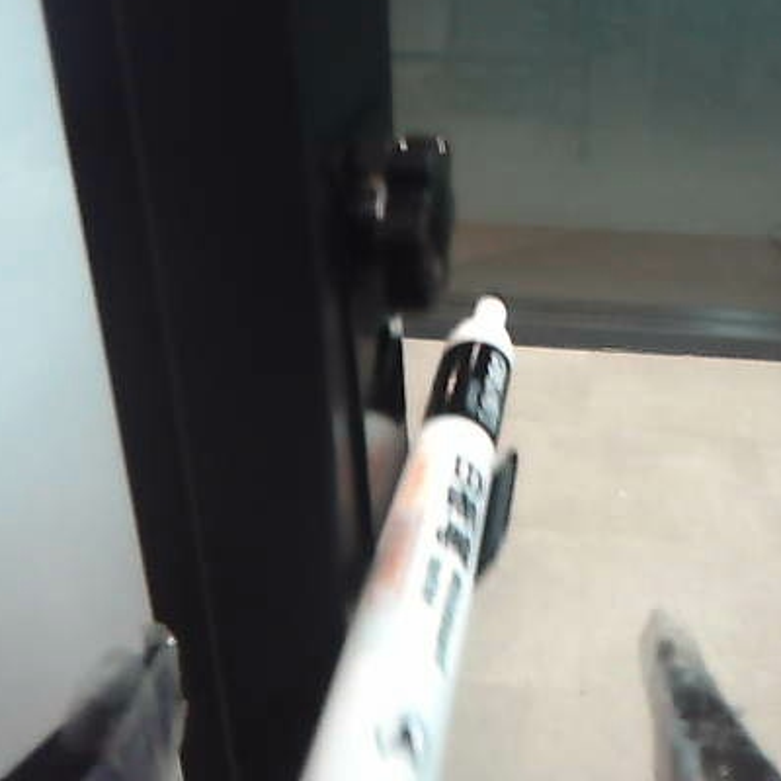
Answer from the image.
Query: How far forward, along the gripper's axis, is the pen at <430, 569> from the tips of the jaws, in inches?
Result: 0.7
